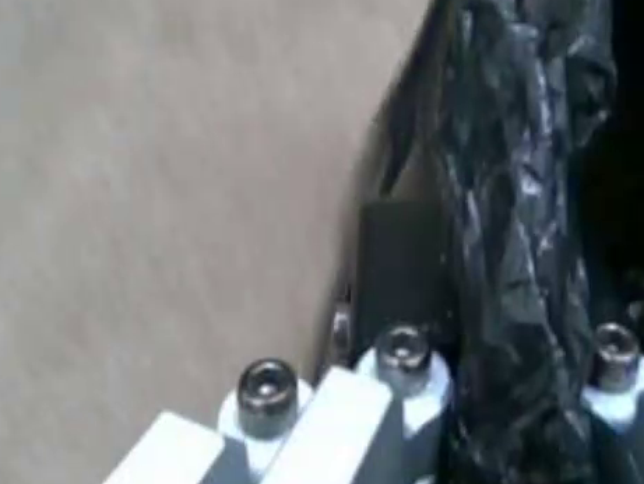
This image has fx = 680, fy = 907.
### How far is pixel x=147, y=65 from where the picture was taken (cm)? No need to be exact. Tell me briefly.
Close to 46 cm.

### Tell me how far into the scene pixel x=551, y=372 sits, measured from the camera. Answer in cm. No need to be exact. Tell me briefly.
Around 9 cm.

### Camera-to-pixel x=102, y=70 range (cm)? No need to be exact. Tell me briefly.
About 46 cm from the camera.

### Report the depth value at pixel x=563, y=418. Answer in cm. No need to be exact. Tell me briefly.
Approximately 9 cm.

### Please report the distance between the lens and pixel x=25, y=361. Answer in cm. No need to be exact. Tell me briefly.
Estimated at 41 cm.

